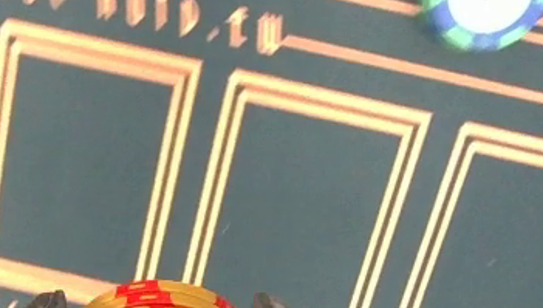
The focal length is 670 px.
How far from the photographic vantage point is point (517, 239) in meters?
0.287

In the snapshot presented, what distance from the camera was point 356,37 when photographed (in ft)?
0.874

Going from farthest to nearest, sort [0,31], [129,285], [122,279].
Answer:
[122,279], [0,31], [129,285]

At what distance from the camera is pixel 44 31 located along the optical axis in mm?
256

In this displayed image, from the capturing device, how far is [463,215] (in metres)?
0.283

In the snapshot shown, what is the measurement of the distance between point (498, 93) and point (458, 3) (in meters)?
0.044

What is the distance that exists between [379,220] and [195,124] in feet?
0.276

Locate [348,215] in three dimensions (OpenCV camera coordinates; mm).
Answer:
(30, 26, 280)

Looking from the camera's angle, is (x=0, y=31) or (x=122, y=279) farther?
(x=122, y=279)

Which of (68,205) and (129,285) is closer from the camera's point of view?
(129,285)

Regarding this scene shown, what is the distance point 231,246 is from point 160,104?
0.066 metres

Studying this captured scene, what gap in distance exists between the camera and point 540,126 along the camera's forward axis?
27.8 cm

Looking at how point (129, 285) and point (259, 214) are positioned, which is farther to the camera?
point (259, 214)

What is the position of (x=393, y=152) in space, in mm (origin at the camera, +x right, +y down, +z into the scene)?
(47, 0, 276)

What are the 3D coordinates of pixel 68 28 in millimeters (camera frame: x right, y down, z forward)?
(-78, -48, 257)

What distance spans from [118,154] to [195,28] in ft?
0.189

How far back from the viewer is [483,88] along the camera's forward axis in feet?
0.899

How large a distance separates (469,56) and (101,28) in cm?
14.0

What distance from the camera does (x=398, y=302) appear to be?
28.9 cm

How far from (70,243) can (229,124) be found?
0.083 metres

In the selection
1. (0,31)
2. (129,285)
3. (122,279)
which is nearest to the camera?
(129,285)

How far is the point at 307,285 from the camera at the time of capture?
11.20 inches

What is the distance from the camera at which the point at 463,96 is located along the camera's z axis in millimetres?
274
